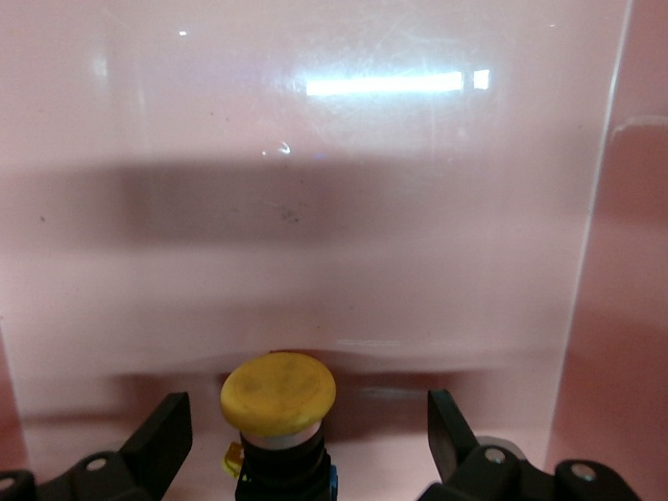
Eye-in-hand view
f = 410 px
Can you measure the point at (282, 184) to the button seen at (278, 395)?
About 7.3 centimetres.
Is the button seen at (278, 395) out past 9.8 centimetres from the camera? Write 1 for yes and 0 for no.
1
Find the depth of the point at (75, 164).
About 13.9 centimetres.
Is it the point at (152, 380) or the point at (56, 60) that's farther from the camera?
The point at (152, 380).
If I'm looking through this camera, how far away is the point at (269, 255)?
About 14.7 centimetres.
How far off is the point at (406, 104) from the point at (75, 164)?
About 11.5 centimetres.
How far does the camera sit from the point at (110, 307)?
About 15.5 centimetres.
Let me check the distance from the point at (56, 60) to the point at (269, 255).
About 9.3 centimetres.
